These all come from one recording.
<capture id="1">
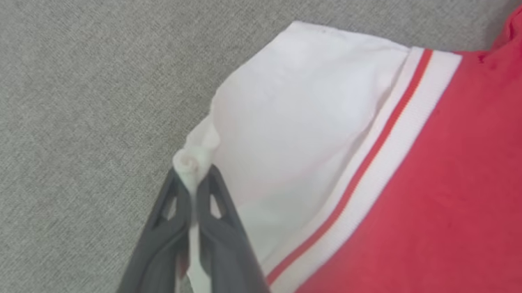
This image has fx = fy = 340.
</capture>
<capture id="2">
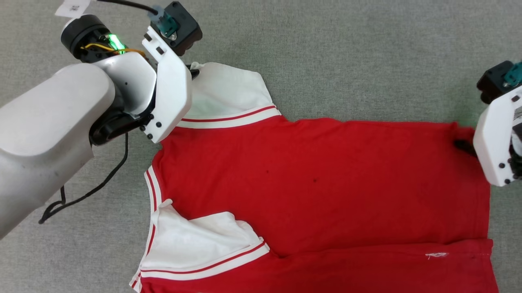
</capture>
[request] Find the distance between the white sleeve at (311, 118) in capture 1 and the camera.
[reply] 16.2 cm
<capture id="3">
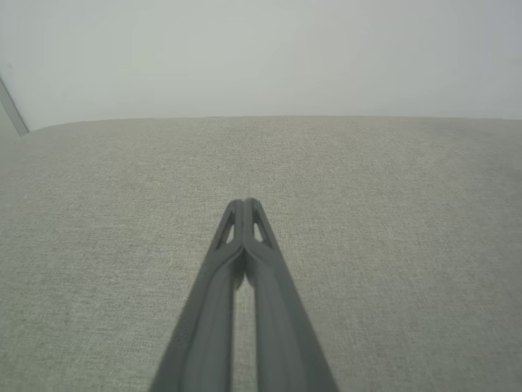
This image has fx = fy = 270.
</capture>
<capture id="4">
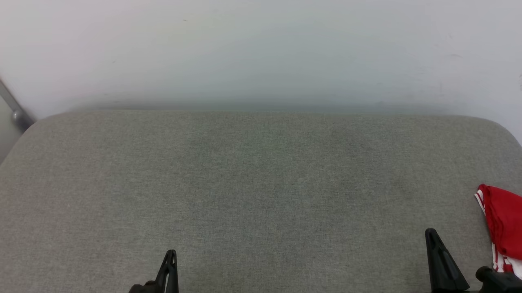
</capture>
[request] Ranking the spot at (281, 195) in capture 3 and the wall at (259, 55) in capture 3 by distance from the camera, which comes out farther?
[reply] the wall at (259, 55) in capture 3
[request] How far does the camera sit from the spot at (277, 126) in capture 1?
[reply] 16.2 cm
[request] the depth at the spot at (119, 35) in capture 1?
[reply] 18.0 cm
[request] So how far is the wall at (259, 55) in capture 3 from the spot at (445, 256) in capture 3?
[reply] 52.5 cm
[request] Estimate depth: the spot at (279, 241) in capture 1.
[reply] 15.9 cm
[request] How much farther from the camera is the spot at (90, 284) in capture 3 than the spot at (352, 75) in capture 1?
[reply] 3.6 cm
